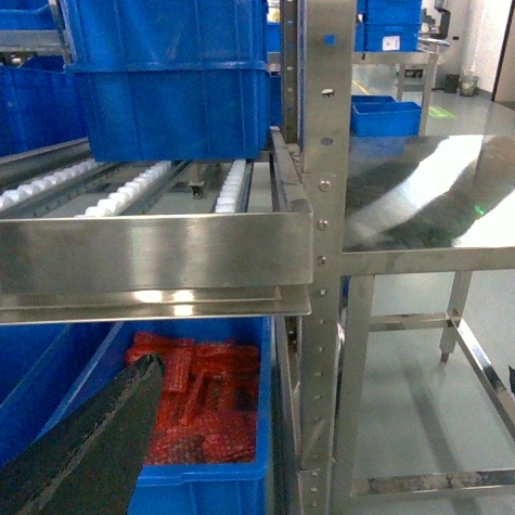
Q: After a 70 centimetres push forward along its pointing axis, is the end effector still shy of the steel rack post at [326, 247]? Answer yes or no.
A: No
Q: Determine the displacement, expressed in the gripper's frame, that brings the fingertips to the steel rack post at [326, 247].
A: Right 2.1 centimetres, then down 17.6 centimetres, then forward 39.6 centimetres
